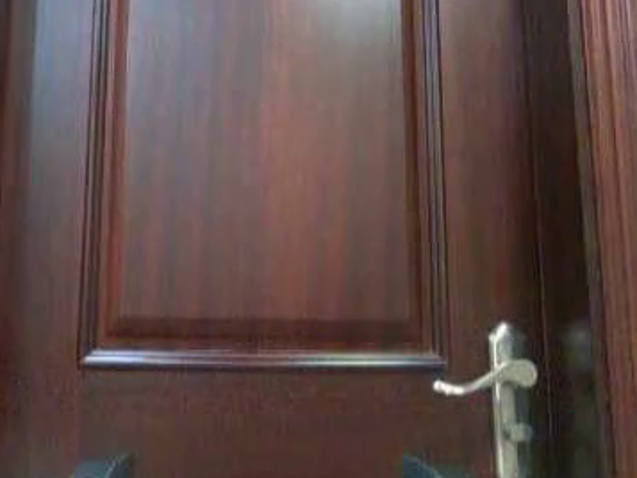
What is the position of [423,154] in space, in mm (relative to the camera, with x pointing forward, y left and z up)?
(753, -127, 78)

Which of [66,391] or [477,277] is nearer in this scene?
[66,391]

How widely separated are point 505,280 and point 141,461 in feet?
1.518

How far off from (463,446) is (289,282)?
246 millimetres

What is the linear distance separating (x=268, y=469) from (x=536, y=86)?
0.479m

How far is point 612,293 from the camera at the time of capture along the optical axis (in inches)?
24.93

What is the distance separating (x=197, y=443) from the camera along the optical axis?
65.6 cm

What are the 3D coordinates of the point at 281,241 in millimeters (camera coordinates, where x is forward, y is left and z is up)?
(712, 48, -3)

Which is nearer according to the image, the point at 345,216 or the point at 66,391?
the point at 66,391

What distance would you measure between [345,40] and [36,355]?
0.487 m

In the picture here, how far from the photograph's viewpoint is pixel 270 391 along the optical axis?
67.7cm

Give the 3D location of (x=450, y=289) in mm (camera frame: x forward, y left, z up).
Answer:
(725, -155, -47)

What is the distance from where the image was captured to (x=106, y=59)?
0.726 m

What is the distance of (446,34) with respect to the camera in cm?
78.6

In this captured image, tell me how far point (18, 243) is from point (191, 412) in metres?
0.265

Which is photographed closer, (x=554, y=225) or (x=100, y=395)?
(x=100, y=395)

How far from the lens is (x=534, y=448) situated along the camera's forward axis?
69.2 centimetres

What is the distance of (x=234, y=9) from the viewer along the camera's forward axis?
2.497ft

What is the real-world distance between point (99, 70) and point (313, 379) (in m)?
0.399

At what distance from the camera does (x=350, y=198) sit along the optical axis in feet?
2.404

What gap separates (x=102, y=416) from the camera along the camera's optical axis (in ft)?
2.126
